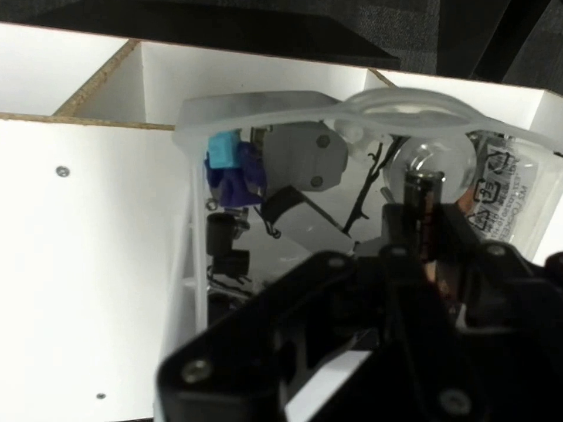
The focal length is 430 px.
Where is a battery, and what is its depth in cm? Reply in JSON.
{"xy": [423, 180], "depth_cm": 15.7}
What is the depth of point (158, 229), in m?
0.308
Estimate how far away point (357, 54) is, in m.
0.619
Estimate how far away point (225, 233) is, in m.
0.170
